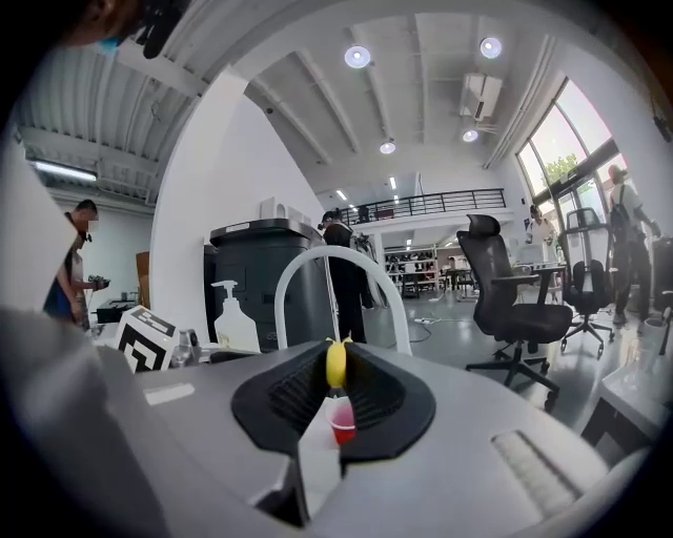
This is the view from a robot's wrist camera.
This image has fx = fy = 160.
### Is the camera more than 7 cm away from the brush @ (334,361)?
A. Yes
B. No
A

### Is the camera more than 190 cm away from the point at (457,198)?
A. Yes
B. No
A

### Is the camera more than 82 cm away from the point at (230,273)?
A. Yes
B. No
B

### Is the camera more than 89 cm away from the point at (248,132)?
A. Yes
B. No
A

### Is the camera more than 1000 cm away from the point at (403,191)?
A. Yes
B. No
B

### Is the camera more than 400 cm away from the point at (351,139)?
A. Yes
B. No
A

